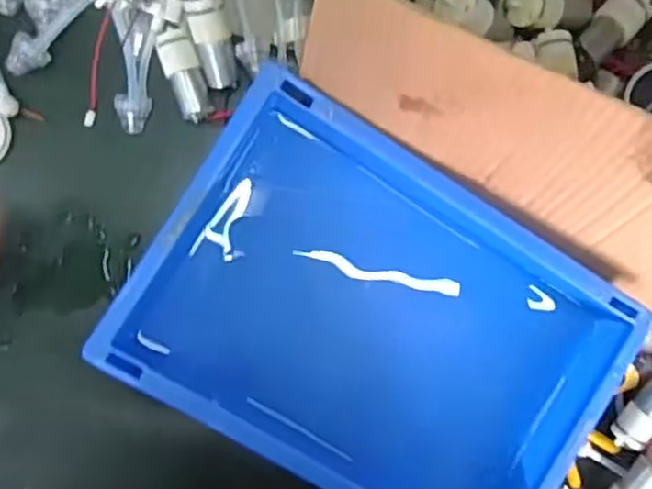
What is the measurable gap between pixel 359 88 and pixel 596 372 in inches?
10.18

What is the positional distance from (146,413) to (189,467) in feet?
0.19

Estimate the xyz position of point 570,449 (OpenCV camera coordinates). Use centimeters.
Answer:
(16.5, 13.8, 44.9)

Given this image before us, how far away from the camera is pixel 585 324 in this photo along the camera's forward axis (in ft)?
1.59

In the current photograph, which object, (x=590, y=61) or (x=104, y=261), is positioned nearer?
(x=590, y=61)

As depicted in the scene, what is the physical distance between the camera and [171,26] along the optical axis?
48.5 centimetres

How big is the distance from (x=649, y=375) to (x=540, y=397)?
9.3 cm

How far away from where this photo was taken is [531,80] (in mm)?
354

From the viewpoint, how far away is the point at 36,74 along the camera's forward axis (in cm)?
48.8

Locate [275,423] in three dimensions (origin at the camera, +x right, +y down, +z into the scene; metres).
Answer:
(-0.034, 0.122, 0.463)

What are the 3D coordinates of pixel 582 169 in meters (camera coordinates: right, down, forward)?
(0.151, -0.044, 0.396)

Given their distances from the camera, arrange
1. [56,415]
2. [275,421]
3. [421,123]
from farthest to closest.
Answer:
[56,415], [275,421], [421,123]

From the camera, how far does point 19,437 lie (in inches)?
19.79

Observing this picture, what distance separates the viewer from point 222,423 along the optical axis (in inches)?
17.31

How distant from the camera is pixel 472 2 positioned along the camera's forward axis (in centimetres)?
41.0

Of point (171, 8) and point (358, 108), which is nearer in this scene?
point (358, 108)

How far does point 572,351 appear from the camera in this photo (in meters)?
0.49

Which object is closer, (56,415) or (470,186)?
(470,186)

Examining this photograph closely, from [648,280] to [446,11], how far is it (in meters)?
0.23

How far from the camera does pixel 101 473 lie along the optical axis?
1.725 feet

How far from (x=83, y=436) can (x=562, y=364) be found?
0.36 meters

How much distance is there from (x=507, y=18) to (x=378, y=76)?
0.387 feet

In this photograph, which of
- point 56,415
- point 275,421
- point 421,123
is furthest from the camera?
point 56,415
